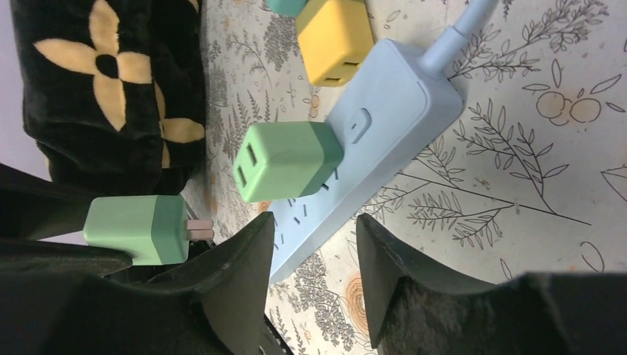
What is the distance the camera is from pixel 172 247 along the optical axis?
6.75 inches

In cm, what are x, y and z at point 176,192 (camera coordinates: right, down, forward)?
(-22.7, 1.9, 51.5)

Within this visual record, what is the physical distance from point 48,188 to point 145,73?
254mm

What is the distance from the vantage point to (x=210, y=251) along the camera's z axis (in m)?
0.096

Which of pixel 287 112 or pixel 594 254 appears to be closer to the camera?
pixel 594 254

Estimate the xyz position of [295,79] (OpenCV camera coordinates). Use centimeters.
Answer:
(-1.7, -8.1, 25.3)

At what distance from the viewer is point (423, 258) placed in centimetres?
9.1

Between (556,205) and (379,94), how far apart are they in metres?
0.081

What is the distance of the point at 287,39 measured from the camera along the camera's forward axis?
258 mm

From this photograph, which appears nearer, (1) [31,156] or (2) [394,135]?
(2) [394,135]

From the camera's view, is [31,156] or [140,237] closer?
[140,237]

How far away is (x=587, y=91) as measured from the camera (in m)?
0.105

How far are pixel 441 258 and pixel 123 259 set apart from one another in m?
0.164

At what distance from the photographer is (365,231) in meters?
0.119

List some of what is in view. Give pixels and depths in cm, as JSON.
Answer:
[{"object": "held plug", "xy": [137, 228], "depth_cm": 15.9}, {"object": "strip", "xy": [392, 117], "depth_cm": 13.9}]

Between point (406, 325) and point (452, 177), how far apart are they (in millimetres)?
100

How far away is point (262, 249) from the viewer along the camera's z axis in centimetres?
11.4

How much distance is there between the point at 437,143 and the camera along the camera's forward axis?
0.153 metres
